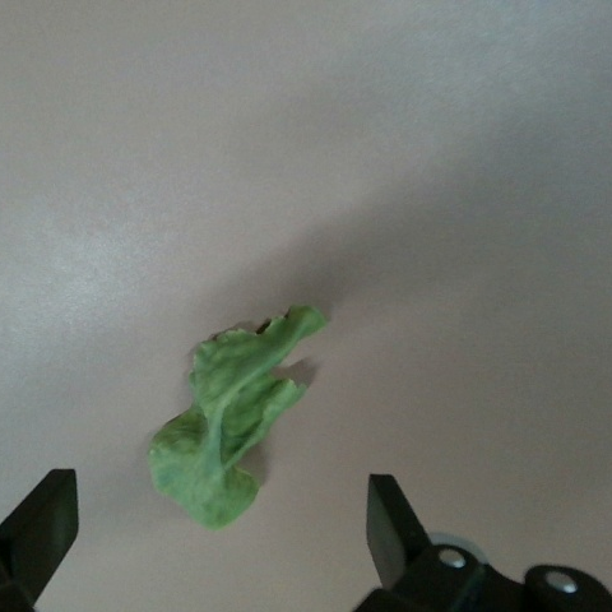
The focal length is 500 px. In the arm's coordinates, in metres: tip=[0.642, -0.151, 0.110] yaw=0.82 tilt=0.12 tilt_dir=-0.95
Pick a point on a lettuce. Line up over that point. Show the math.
Lettuce: pixel (231, 421)
Where the gripper would land: (236, 404)
Error right in the image ~ -0.003 m
Error up in the image ~ -0.007 m
Image right, in the arm's axes = (cos(yaw), sin(yaw)) = (cos(0.82), sin(0.82)) = (0.682, 0.731)
Image up, in the arm's axes = (-sin(yaw), cos(yaw)) = (-0.731, 0.682)
Move = error right * image right + error up * image up = -0.003 * (0.682, 0.731) + (-0.007) * (-0.731, 0.682) = (0.003, -0.007) m
Target = tip + move = (0.642, -0.151) + (0.003, -0.007) = (0.645, -0.158) m
Length of the move = sqrt(0.003**2 + (-0.007)**2) = 0.008 m
Lined up before the move (within 0.02 m)? 0.008 < 0.02, so yes
